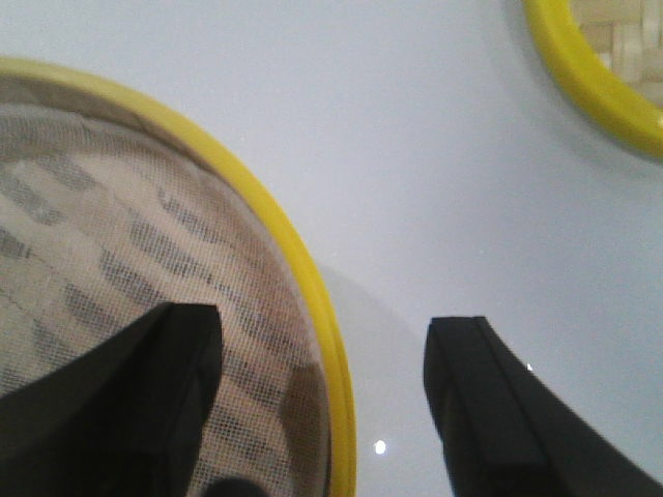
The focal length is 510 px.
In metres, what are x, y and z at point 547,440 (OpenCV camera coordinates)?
(0.031, 0.031, 0.074)

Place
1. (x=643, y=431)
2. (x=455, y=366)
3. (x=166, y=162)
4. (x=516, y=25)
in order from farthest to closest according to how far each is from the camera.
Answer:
(x=516, y=25) → (x=643, y=431) → (x=166, y=162) → (x=455, y=366)

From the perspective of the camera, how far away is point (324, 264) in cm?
26.6

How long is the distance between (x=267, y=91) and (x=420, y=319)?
0.489 feet

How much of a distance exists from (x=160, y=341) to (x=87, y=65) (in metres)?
0.23

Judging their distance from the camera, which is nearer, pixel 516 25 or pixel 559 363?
pixel 559 363

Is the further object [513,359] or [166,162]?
[166,162]

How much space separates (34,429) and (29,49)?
27.4 centimetres

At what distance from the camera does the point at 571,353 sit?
0.871 feet

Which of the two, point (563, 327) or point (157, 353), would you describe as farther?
point (563, 327)

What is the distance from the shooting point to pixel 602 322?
0.27 meters

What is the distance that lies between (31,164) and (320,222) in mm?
136

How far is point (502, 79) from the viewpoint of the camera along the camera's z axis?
0.30 metres

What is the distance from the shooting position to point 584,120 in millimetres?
294

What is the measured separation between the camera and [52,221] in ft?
0.76

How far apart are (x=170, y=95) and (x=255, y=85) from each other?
46 mm

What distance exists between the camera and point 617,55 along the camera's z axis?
0.913 feet

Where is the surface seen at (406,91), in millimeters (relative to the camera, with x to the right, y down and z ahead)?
(42, -76, 290)

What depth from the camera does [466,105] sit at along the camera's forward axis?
11.45 inches

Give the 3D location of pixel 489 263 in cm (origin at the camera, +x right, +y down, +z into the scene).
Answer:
(8.4, 2.0, 27.2)

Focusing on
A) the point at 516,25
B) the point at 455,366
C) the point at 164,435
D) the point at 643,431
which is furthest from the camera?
the point at 516,25

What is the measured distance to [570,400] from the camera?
261mm

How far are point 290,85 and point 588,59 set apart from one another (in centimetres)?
16.3
